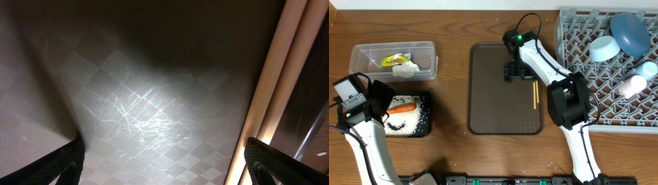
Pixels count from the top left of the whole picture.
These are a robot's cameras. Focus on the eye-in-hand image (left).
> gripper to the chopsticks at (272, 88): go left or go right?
That's right.
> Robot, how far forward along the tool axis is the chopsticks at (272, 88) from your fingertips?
Roughly 0.007 meters.
